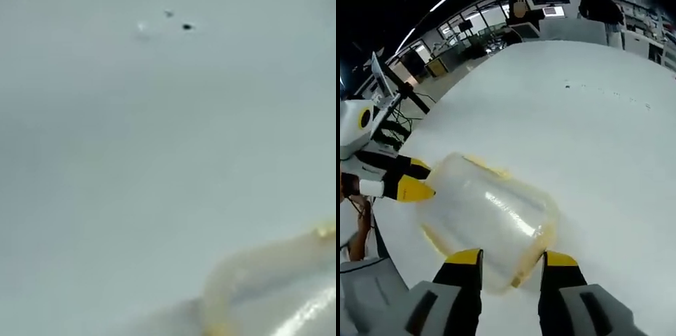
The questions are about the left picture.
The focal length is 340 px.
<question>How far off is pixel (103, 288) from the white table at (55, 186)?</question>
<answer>8.2 centimetres</answer>
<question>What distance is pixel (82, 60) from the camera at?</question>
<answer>32.3 centimetres</answer>
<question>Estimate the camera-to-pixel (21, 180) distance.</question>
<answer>23.8 centimetres</answer>
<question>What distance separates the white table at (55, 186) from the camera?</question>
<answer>23.6 centimetres</answer>
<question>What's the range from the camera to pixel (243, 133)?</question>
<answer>27.4 centimetres</answer>
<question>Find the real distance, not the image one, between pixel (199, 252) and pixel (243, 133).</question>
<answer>11.1 centimetres</answer>
